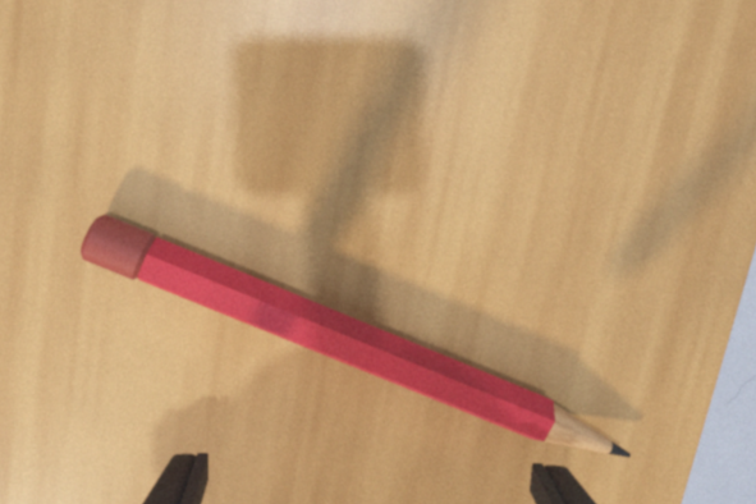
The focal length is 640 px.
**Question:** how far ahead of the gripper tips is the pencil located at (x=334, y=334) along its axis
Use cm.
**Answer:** 1.7 centimetres

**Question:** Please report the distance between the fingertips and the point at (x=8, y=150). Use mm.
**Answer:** 98 millimetres

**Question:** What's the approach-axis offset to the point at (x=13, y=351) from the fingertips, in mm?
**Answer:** 26 millimetres

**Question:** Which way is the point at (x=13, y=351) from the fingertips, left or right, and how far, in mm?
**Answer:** 78 millimetres to the left

